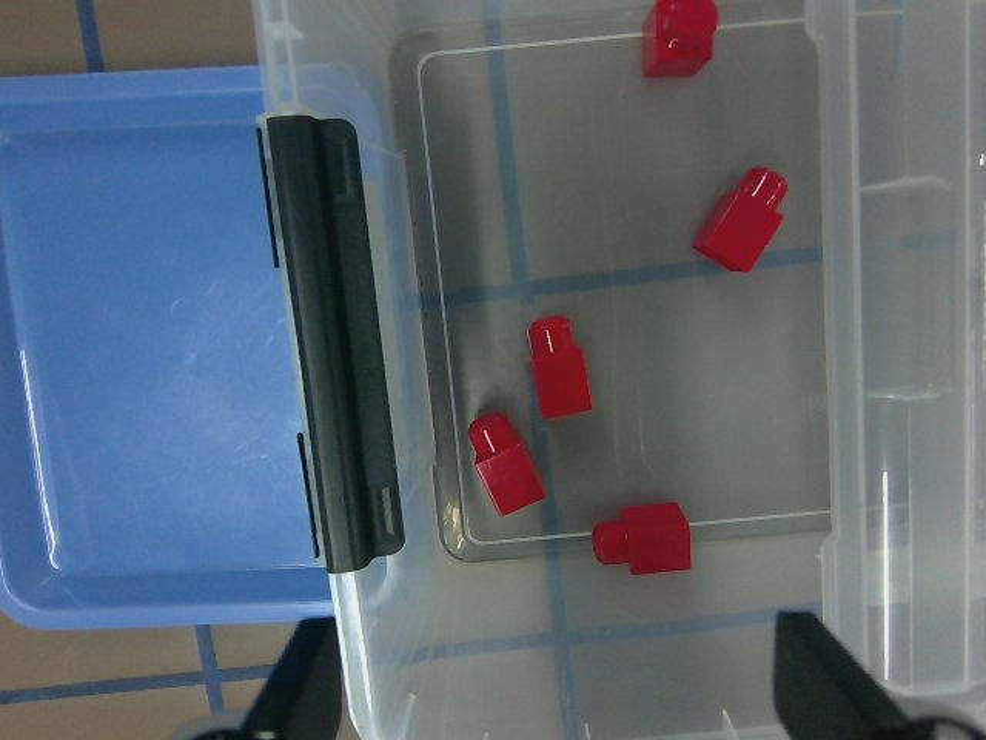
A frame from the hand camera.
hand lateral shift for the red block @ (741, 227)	0.123 metres to the right
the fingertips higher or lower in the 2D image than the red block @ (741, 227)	lower
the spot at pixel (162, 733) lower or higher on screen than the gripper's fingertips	lower
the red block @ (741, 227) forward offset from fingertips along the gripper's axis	0.255 metres
